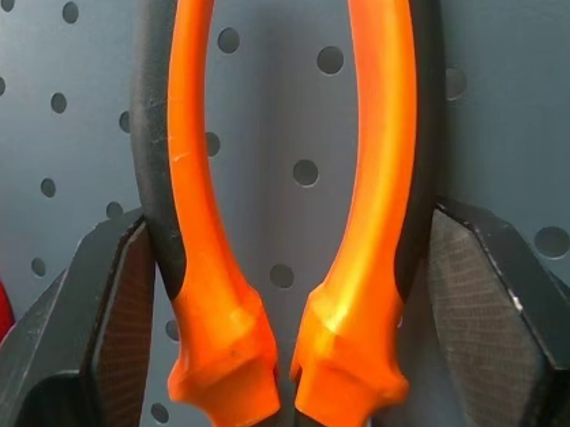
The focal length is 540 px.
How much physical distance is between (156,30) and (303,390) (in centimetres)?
6.4

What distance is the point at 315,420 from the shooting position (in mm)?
93

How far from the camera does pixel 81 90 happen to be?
150 millimetres

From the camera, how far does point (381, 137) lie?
8.9 cm

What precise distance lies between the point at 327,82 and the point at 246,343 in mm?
63

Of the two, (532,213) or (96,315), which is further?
(532,213)

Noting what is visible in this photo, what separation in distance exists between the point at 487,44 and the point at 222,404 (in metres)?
0.09

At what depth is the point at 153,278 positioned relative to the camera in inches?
3.61

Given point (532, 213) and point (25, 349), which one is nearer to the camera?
point (25, 349)

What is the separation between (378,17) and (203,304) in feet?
0.18

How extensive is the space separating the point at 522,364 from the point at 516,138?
0.06 m

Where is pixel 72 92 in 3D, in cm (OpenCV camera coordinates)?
(-6.3, -3.6, 15.2)

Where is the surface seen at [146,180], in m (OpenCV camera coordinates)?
(-0.023, -0.005, 0.088)

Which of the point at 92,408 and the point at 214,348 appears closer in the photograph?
the point at 92,408

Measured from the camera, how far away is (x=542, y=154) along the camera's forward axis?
0.364 feet

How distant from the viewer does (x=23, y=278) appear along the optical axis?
171 mm

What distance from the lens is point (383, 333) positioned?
91 millimetres

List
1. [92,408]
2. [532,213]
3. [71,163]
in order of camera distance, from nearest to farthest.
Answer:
[92,408], [532,213], [71,163]

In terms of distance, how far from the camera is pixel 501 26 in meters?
0.11

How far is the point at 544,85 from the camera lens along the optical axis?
109mm

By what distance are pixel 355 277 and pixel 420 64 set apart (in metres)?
0.04

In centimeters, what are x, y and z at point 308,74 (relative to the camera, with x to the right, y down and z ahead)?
(0.6, -3.2, 12.4)

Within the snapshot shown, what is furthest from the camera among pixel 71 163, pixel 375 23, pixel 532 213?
pixel 71 163
